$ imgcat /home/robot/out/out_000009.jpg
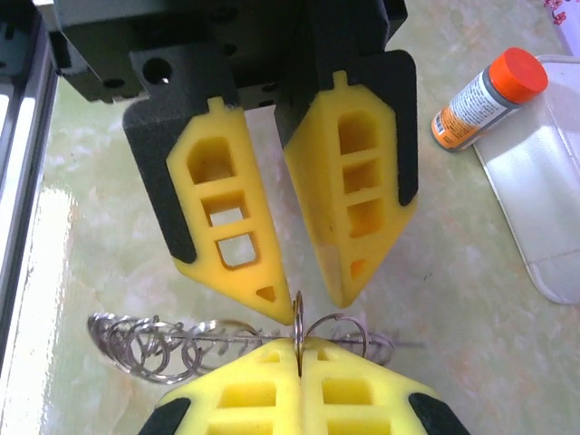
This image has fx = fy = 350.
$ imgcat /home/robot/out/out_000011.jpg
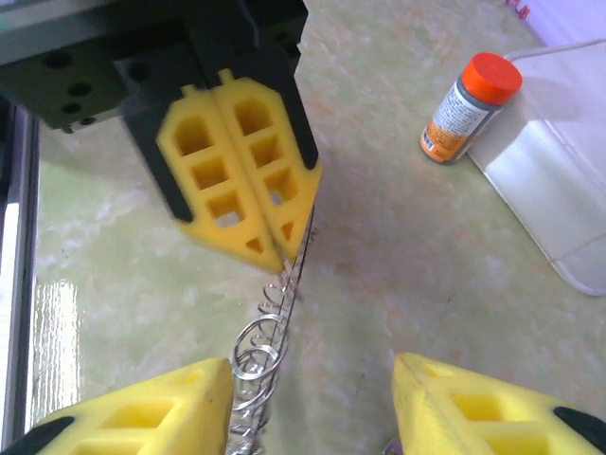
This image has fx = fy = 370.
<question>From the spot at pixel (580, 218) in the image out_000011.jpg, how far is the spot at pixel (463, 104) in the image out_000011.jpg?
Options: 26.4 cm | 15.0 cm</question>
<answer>15.0 cm</answer>
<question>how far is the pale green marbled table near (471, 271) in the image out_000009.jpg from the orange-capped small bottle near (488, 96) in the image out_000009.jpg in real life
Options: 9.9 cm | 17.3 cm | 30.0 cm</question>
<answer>17.3 cm</answer>
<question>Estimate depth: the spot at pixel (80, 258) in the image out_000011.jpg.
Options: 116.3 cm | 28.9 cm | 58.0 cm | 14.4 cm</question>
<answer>28.9 cm</answer>
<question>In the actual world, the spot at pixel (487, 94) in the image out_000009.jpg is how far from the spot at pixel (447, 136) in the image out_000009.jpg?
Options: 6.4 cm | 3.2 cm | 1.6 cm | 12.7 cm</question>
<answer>6.4 cm</answer>
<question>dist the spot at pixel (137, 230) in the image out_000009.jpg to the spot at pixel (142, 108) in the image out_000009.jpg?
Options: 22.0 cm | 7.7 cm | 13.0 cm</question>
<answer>22.0 cm</answer>
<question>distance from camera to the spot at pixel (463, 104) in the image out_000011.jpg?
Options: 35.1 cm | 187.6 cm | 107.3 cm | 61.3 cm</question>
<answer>35.1 cm</answer>
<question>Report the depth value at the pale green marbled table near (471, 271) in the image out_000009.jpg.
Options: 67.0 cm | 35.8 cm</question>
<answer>35.8 cm</answer>
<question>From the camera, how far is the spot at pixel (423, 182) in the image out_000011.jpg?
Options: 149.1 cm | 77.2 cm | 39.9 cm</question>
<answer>39.9 cm</answer>
